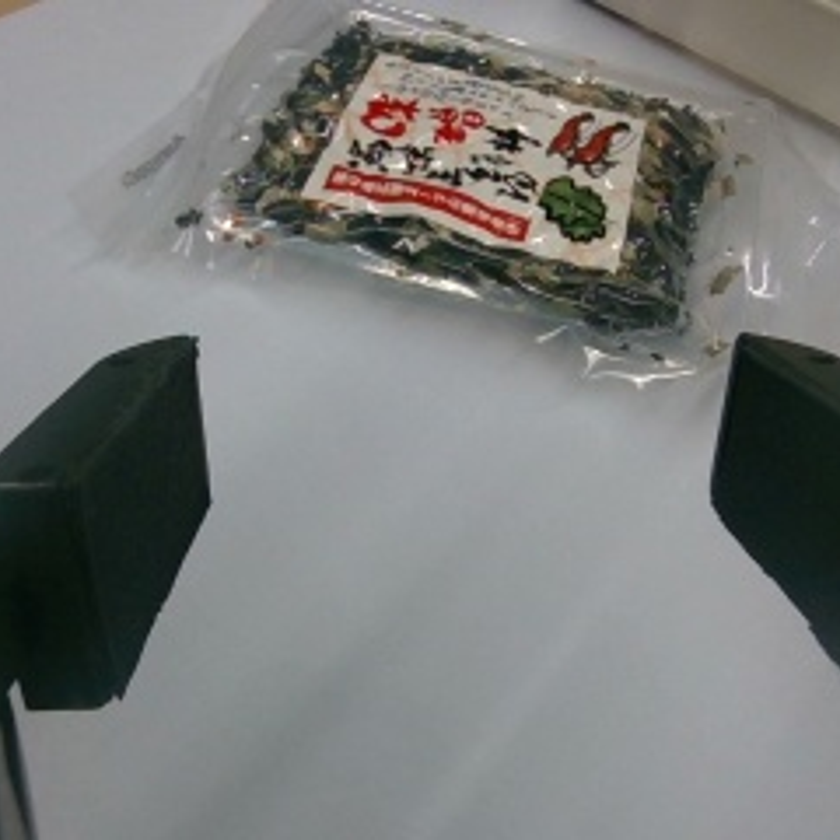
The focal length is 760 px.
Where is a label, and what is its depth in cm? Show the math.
Location: (481, 155)
Endpoints: (341, 124), (626, 196)
Size in the image = √((626 − 341)² + (196 − 124)²) = 294 px
Physical size ≈ 11.6 cm
Distance from the camera = focal length × physical size / size in the image = 760 × 11.6 / 294 = 30.0 cm
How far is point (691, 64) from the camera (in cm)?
37.2
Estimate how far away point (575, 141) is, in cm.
30.8
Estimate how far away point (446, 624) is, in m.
0.21
